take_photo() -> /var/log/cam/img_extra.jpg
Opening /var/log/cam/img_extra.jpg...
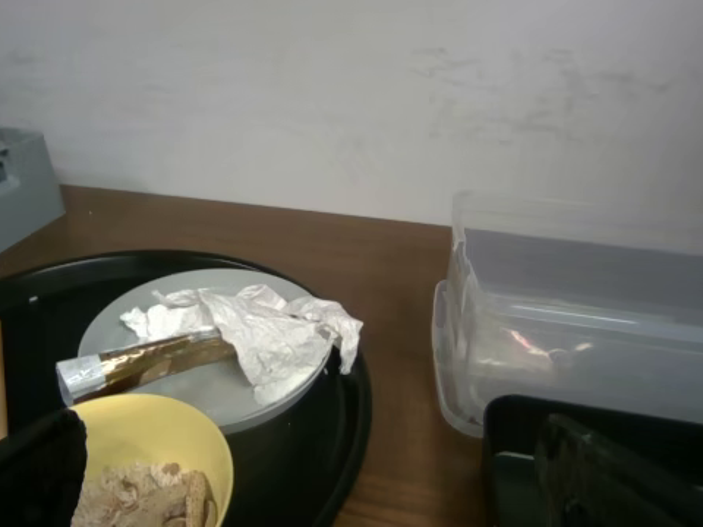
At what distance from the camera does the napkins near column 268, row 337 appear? 31.5 centimeters
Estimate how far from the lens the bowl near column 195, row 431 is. 24.5 centimeters
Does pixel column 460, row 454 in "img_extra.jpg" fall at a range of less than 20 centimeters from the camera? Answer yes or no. no
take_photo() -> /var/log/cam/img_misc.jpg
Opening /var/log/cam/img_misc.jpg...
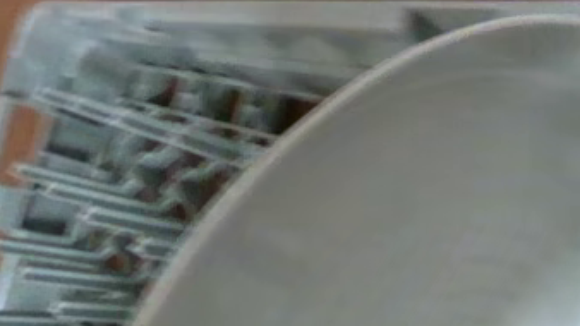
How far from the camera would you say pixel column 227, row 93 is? 35.9 centimeters
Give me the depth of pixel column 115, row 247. 40.3 centimeters
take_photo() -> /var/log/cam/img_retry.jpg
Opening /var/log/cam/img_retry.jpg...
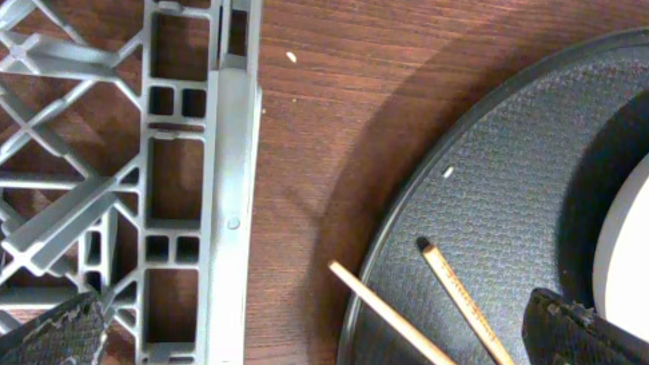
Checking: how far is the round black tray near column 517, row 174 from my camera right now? 24.4 centimeters
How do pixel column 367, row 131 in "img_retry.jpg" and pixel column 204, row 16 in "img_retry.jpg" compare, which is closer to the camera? pixel column 204, row 16 in "img_retry.jpg"
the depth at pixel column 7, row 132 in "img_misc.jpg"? 41.0 centimeters
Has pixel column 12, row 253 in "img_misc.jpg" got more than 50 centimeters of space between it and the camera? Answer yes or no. no
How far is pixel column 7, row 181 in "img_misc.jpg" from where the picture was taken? 41.4 centimeters
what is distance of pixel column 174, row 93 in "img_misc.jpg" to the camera 40.0 centimeters
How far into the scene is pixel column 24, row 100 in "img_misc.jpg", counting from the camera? 41.3 centimeters
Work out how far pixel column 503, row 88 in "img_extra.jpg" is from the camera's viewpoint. 53.8 centimeters
